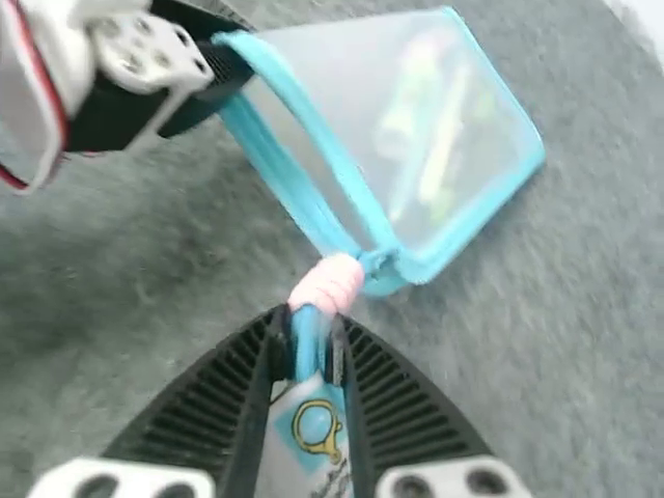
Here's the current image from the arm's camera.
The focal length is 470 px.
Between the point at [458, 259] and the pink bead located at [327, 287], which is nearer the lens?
The pink bead located at [327, 287]
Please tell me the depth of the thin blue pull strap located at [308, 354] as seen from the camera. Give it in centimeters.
12.4 centimeters
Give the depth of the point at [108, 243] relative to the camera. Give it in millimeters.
237 millimeters
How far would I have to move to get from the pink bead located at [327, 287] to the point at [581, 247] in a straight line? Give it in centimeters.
23.6 centimeters
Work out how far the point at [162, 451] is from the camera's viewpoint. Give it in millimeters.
79 millimeters
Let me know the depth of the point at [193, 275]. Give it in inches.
9.5 inches
